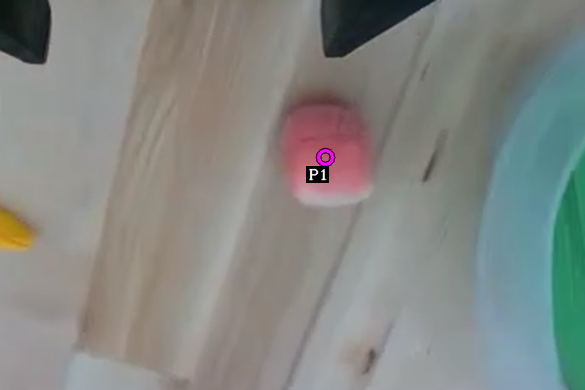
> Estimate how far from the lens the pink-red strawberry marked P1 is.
14.9 cm
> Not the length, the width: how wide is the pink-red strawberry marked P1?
2.5 cm
